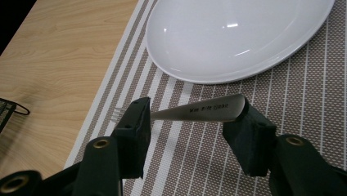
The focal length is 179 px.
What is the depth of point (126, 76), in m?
0.252
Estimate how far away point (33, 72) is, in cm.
38.8
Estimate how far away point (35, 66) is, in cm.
39.5
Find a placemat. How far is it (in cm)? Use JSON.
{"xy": [197, 162], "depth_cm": 16.5}
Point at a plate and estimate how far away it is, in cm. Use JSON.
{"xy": [237, 36], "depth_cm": 19.6}
